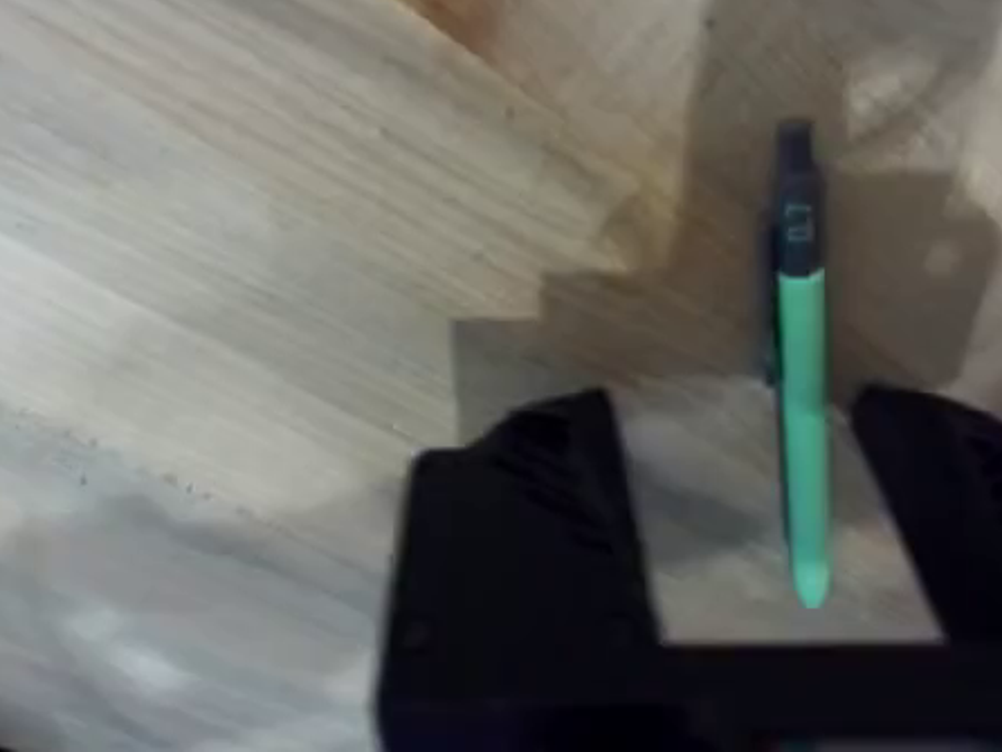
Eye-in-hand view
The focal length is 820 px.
1. Would you mind estimating how wide the green pen seen at x=800, y=405 is?
It's about 1.3 centimeters across.
2. How far off is the green pen seen at x=800, y=405 from whoever took this picture?
I'd estimate 19.7 centimeters.
